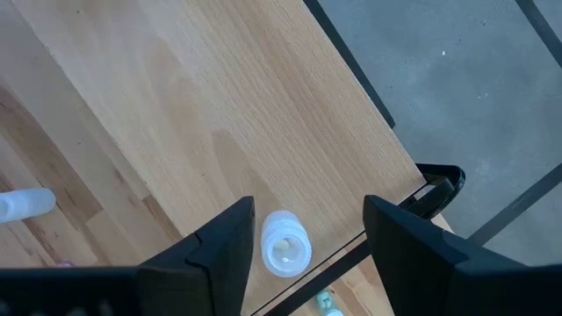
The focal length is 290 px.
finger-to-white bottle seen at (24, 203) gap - 367 mm
